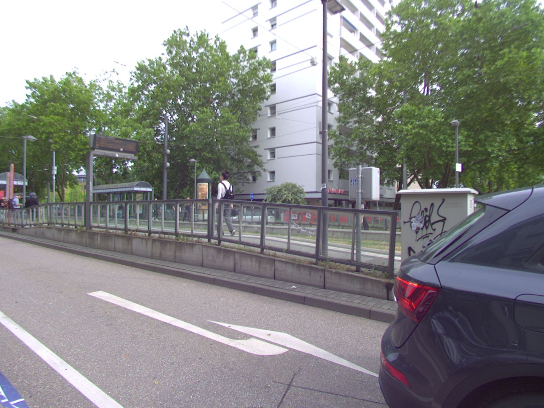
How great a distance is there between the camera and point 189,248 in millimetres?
7444

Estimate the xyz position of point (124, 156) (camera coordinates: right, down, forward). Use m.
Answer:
(-5.34, -1.67, 12.08)

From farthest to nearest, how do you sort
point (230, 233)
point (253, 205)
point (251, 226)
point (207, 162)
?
point (207, 162)
point (251, 226)
point (230, 233)
point (253, 205)

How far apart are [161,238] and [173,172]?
38342mm

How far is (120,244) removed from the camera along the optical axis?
31.0 ft

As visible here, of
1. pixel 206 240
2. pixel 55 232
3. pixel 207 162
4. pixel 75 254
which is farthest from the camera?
pixel 207 162

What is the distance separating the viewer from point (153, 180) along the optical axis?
4545cm

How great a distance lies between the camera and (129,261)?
8.52 meters

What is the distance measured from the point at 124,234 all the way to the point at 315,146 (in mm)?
32312

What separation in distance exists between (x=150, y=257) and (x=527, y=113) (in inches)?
1135

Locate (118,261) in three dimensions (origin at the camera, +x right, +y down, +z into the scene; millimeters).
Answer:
(-3920, 1439, 8523)

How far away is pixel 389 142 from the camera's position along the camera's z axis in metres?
37.2

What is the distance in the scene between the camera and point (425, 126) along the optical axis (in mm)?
24661

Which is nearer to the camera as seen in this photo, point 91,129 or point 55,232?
point 55,232

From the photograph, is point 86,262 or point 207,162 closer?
point 86,262

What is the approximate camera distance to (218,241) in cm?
745

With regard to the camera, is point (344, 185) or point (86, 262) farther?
point (344, 185)

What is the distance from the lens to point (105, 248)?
10051 mm

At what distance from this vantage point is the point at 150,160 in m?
37.5

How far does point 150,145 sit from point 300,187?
17.5 meters

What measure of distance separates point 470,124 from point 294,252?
84.0 feet

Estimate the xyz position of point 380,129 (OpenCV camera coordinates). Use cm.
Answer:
(1066, -711, 3366)

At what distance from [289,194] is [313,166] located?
749cm
